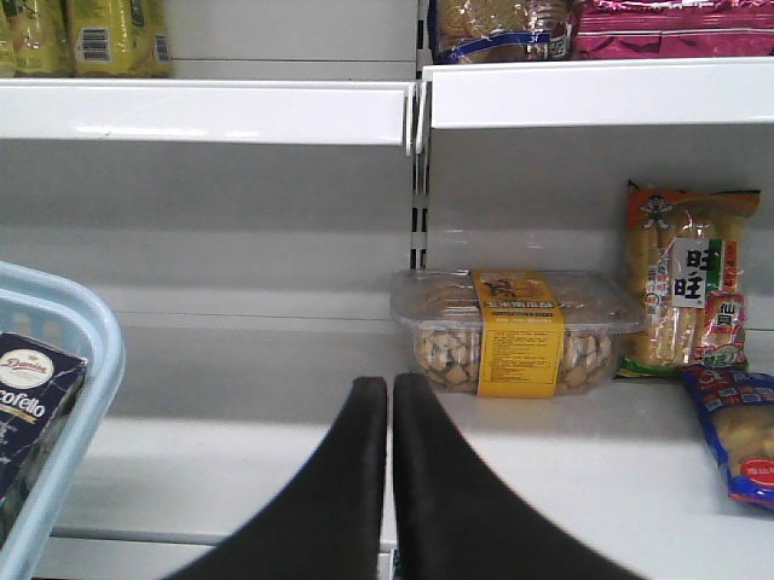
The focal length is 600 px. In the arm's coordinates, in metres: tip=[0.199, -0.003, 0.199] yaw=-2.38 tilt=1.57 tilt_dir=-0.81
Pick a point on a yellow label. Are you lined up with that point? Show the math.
Yellow label: pixel (523, 341)
Going straight down, the gripper lands at: (386, 538)
Gap right in the image ≈ 0.131 m
Gap up in the image ≈ 0.382 m
Image right, in the arm's axes = (cos(yaw), sin(yaw)) = (cos(-2.38), sin(-2.38)) = (-0.724, -0.690)
Image up, in the arm's axes = (-sin(yaw), cos(yaw)) = (0.690, -0.724)
Move = gap right × image right + gap up × image up = 0.131 × (-0.724, -0.690) + 0.382 × (0.690, -0.724) = (0.169, -0.367) m
Target = tip + move = (0.199, -0.003) + (0.169, -0.367) = (0.368, -0.370) m
Length of the move = √(0.169² + (-0.367)²) = 0.404 m
Lined up (within 0.02 m)? 0.404 ≥ 0.02, so no
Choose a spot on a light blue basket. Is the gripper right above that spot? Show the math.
Light blue basket: pixel (44, 307)
Going straight down, the gripper lands at: (386, 538)
Gap right in the image ≈ -0.183 m
Gap up in the image ≈ 0.201 m
Image right, in the arm's axes = (cos(yaw), sin(yaw)) = (cos(-2.38), sin(-2.38)) = (-0.724, -0.690)
Image up, in the arm's axes = (-sin(yaw), cos(yaw)) = (0.690, -0.724)
Move = gap right × image right + gap up × image up = -0.183 × (-0.724, -0.690) + 0.201 × (0.690, -0.724) = (0.271, -0.019) m
Target = tip + move = (0.199, -0.003) + (0.271, -0.019) = (0.470, -0.022) m
Length of the move = √(0.271² + (-0.019)²) = 0.272 m
Lined up (within 0.02 m)? 0.272 ≥ 0.02, so no
